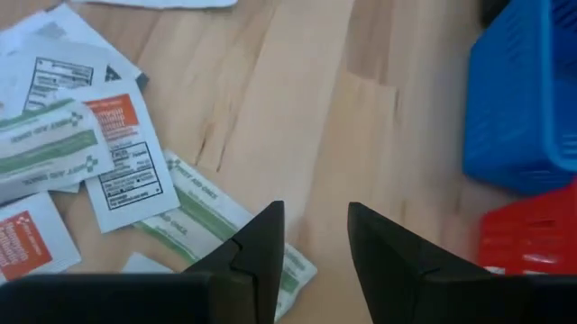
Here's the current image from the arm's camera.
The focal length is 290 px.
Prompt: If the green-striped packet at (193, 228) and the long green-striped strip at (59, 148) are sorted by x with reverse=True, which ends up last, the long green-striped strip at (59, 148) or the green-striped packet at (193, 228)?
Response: The long green-striped strip

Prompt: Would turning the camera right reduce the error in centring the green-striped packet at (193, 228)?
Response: No

